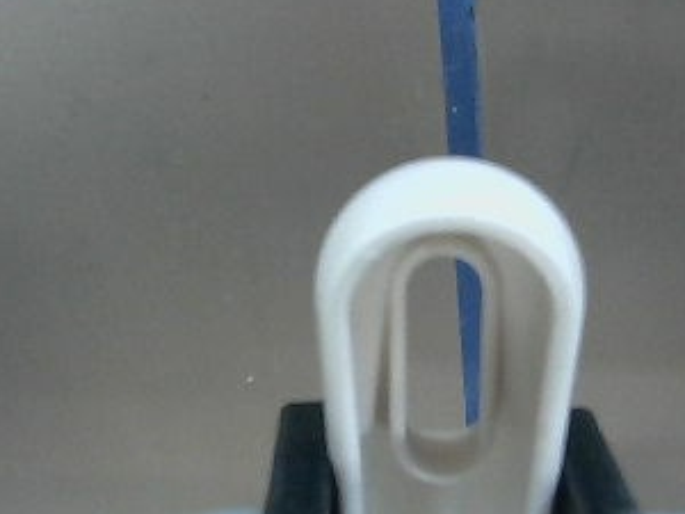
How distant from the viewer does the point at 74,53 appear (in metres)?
0.304

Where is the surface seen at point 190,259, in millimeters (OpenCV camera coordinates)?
(-47, 1, 327)

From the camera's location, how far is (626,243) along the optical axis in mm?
308

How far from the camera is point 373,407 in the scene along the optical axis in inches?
5.64

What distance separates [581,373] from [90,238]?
0.158m

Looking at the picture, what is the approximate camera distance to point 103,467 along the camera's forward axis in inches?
14.39

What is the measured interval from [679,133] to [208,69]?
0.439 ft

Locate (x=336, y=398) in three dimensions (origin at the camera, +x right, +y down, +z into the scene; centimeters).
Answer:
(-0.1, 1.8, 13.3)

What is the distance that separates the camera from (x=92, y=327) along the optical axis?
0.342 meters

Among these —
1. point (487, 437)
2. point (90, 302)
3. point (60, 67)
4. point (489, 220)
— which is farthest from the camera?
point (90, 302)

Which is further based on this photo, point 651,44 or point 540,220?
point 651,44

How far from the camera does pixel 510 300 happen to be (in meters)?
0.137

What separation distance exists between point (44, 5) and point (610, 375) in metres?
0.201

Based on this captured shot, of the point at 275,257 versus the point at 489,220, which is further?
the point at 275,257

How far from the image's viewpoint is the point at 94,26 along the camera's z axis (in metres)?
0.300

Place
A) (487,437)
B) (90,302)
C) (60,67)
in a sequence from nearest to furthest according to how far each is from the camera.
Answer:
(487,437)
(60,67)
(90,302)

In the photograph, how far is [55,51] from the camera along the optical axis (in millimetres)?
304

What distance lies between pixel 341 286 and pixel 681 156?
0.642 feet

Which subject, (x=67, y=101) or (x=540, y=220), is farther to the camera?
(x=67, y=101)

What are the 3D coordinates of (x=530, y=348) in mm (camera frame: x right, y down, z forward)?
(24, 12, 135)

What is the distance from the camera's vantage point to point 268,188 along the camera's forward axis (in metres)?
0.313

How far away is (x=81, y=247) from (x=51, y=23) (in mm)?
70
